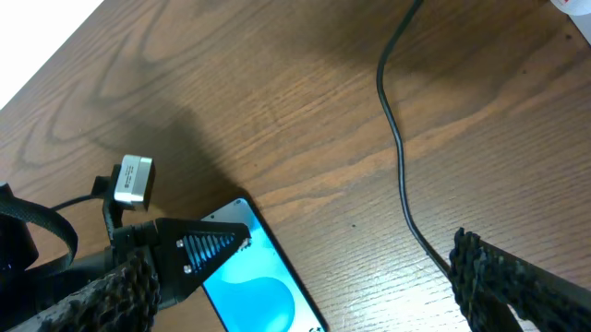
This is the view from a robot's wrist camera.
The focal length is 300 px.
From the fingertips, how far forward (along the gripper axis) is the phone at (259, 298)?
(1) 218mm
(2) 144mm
(2)
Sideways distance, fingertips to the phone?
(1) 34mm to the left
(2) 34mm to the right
(1)
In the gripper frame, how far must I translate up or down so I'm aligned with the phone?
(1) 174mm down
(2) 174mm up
(1)
